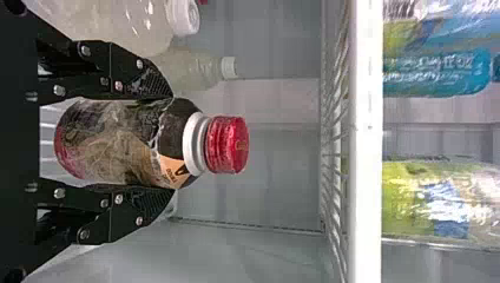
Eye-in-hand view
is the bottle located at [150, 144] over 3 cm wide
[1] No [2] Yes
2
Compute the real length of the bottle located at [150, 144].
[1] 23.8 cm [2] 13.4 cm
2
